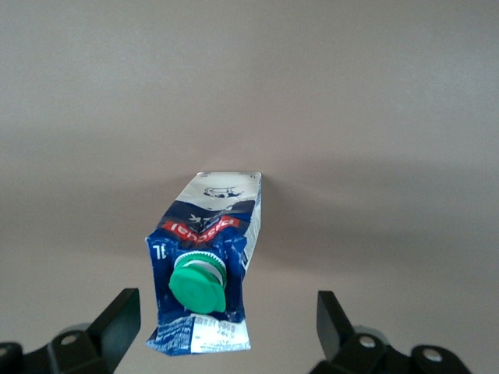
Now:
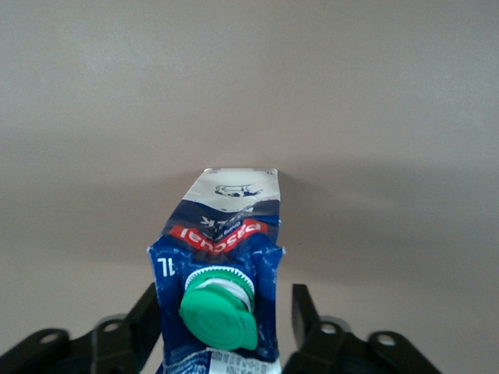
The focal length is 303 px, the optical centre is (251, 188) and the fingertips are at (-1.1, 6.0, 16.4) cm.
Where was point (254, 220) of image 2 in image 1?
[229, 217]
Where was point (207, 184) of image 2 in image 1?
[197, 186]
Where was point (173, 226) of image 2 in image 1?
[166, 221]
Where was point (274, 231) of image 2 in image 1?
[244, 225]
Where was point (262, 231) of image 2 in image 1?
[233, 225]
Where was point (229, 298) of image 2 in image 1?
[205, 274]
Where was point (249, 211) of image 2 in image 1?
[228, 210]
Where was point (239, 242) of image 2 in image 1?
[216, 234]
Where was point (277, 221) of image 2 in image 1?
[250, 218]
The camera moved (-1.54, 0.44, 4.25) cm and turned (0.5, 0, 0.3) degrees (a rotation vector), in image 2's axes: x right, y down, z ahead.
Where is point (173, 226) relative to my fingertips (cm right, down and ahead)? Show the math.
Same point in image 1: (166, 221)
Lens distortion: small
Corrected for the turn = (166, 221) rotated by (-0.5, 0, -0.3) degrees = (166, 224)
Shift in x = 166 − 173 = -7 px, too small to triangulate
Depth by eye ≈ 15.5 cm
Right of the camera = (x − centre x) × depth / focal length = (173 − 251) × 15.5 / 303 = -4.0 cm
Down from the camera = (y − centre y) × depth / focal length = (226 − 188) × 15.5 / 303 = 1.9 cm
From the fingertips = (right, down, depth) − fingertips = (-4.0, 1.9, 15.5) − (-1.1, 6.0, 16.4) = (-2.9, -4.1, -0.9) cm
Between the fingers? no
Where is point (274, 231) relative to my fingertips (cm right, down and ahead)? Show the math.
Same point in image 1: (244, 225)
Lens distortion: small
Corrected for the turn = (244, 225) rotated by (-0.5, 0, -0.3) degrees = (244, 228)
Shift in x = 244 − 274 = -30 px
Pixels from centre = 244 − 251 = -7 px
Depth = (focal length × move right − pixels from centre × move ahead) / shift = (303 × (-1.54) − (-7) × 4.25) / (-30) = (-466.62 − (-29.75)) / (-30) = -436.87 / (-30) = 14.6 cm
Right of the camera = (x − centre x) × depth / focal length = (274 − 251) × 14.6 / 303 = 1.1 cm
Down from the camera = (y − centre y) × depth / focal length = (231 − 188) × 14.6 / 303 = 2.1 cm
From the fingertips = (right, down, depth) − fingertips = (1.1, 2.1, 14.6) − (-1.1, 6.0, 16.4) = (2.2, -3.9, -1.8) cm
Between the fingers? no
